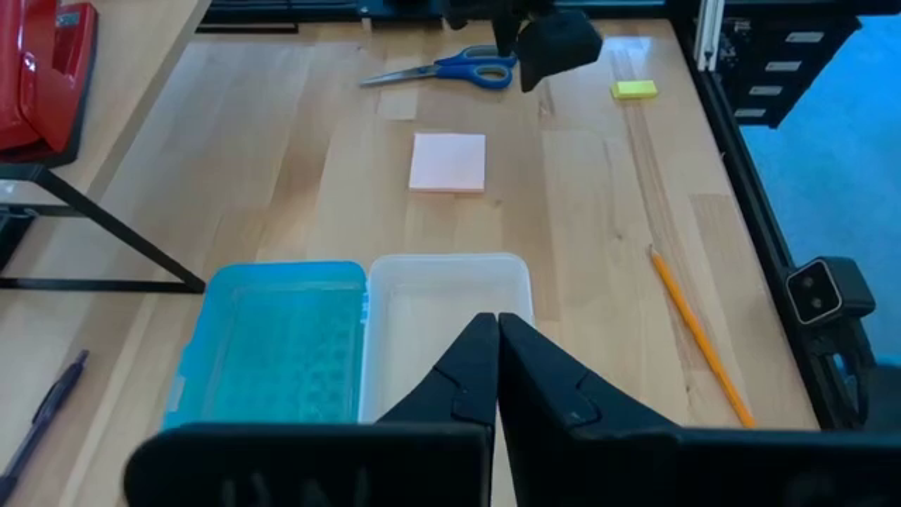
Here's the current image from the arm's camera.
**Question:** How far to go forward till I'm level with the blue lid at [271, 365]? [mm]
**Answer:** 220 millimetres

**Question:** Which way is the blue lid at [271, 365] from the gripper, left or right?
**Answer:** left

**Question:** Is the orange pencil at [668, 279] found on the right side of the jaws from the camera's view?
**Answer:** yep

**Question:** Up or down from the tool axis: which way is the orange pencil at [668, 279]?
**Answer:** down

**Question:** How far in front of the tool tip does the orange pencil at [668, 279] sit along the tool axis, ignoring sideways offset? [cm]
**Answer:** 27.9 centimetres

